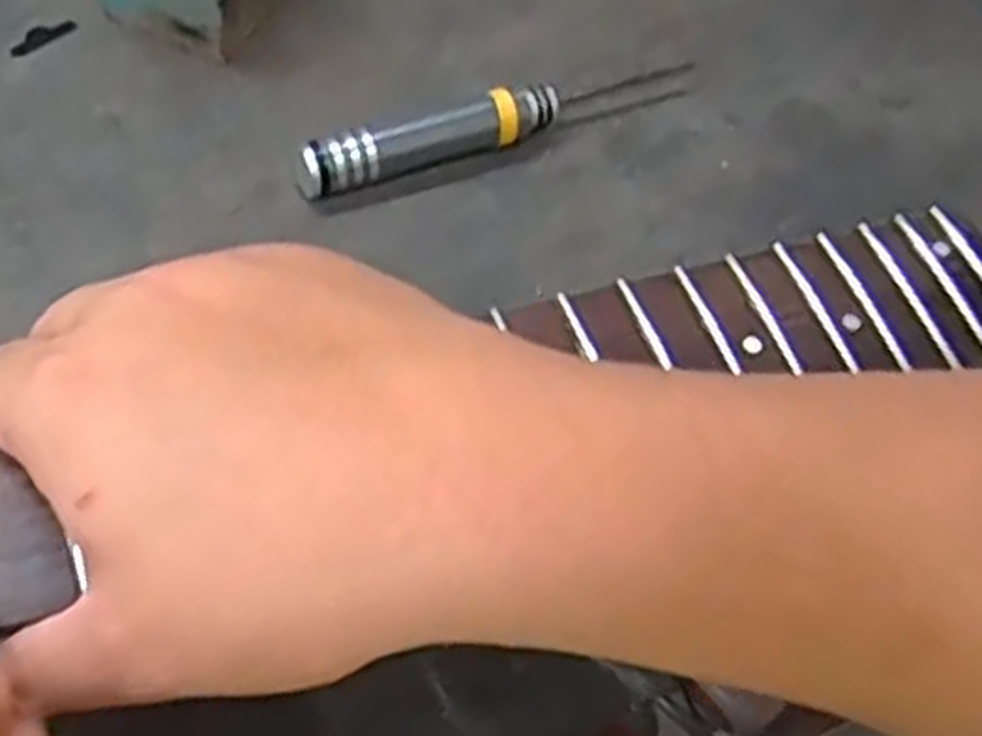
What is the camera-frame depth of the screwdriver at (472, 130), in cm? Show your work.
Opposite edges: (297, 177), (693, 64)
Physical size parallel to the image plane ~ 13.6 cm
Size in pixels = sqrt((693 - 297)**2 + (177 - 64)**2) = 412 px
Focal length ~ 1110 px
Distance = focal length * physical size / size in pixels = 1110 * 13.6 / 412 = 36.6 cm
